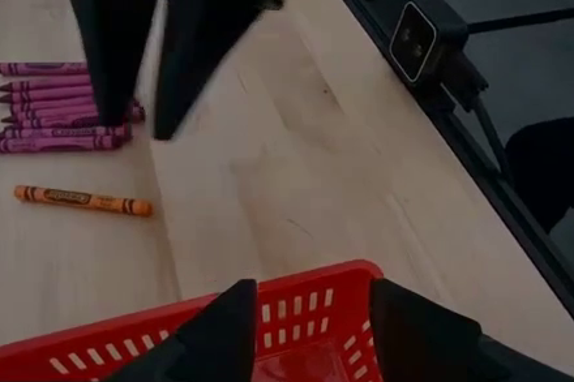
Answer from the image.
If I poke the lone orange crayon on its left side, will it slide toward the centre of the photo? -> yes
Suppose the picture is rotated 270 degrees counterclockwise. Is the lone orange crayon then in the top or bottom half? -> top
